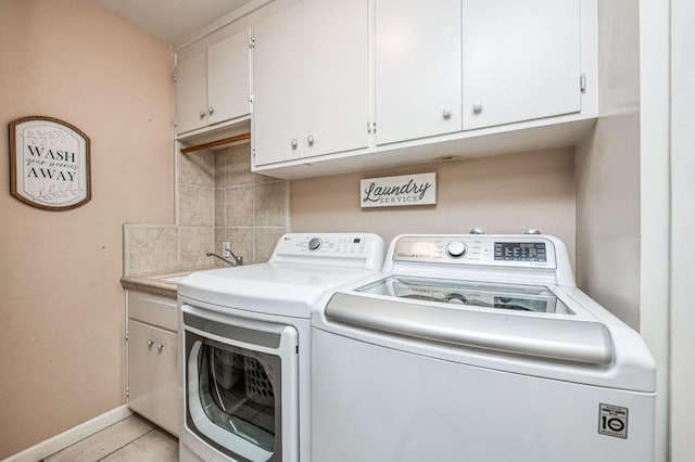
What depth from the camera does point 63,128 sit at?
149 cm

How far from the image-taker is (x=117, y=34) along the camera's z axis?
1710 millimetres

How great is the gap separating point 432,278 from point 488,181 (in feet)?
1.90

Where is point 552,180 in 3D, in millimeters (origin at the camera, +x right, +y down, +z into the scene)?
(903, -223, 1218)

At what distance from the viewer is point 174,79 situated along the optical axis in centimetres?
196

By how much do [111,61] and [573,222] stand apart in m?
2.66

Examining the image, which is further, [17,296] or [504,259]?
[17,296]

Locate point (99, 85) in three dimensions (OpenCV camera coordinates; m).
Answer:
(-1.47, -0.87, 1.64)

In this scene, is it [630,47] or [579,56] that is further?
[579,56]

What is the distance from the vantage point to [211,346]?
3.67ft

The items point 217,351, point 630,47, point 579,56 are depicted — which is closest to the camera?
point 630,47

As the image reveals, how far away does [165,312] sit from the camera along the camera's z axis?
1.47 m

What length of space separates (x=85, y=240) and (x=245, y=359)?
1289 millimetres

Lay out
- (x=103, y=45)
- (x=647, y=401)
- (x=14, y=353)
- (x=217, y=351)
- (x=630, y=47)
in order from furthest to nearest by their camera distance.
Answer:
1. (x=103, y=45)
2. (x=14, y=353)
3. (x=217, y=351)
4. (x=630, y=47)
5. (x=647, y=401)

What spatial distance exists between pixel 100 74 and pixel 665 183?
8.30 ft

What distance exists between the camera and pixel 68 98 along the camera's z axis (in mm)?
1521

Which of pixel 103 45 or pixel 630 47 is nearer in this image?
pixel 630 47

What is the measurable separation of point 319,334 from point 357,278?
1.11 feet

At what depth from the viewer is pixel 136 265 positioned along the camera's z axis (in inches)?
69.5

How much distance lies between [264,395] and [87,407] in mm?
1325

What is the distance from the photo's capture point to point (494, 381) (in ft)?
1.83

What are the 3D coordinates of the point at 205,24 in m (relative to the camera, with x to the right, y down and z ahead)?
(-0.90, -1.31, 1.75)

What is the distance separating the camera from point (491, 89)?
1.00 metres
